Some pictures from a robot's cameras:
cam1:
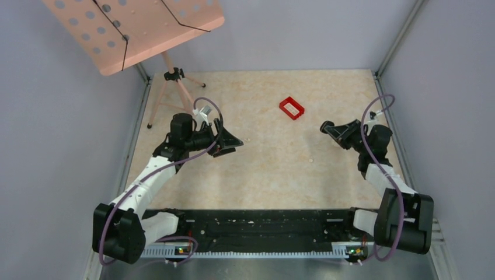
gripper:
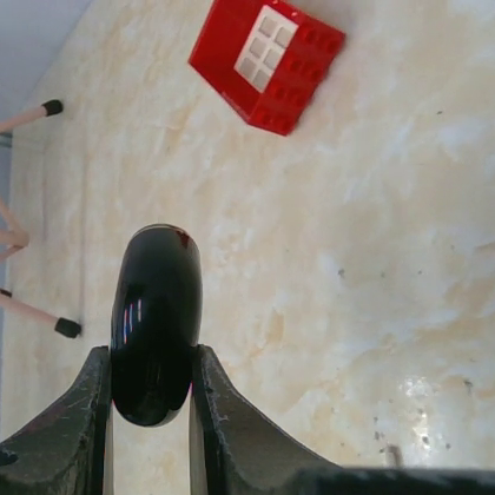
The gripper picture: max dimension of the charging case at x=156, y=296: 5.3 cm
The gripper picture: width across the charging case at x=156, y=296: 2.2 cm
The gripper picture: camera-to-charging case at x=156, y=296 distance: 12.8 cm
